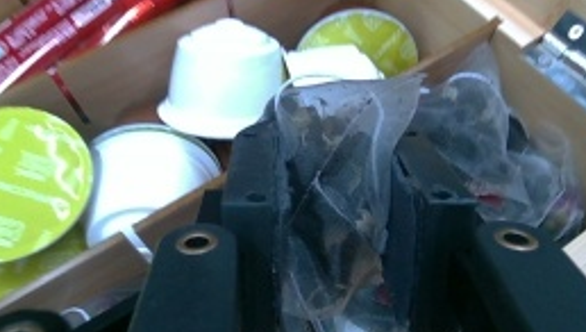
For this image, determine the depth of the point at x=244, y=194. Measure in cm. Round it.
About 8 centimetres
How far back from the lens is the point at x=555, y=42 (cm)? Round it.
About 16 centimetres
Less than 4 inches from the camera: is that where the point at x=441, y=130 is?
No
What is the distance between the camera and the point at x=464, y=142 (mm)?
About 151 millimetres
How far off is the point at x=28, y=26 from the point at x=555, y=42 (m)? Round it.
About 0.20 metres
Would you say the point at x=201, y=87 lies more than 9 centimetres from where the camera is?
Yes
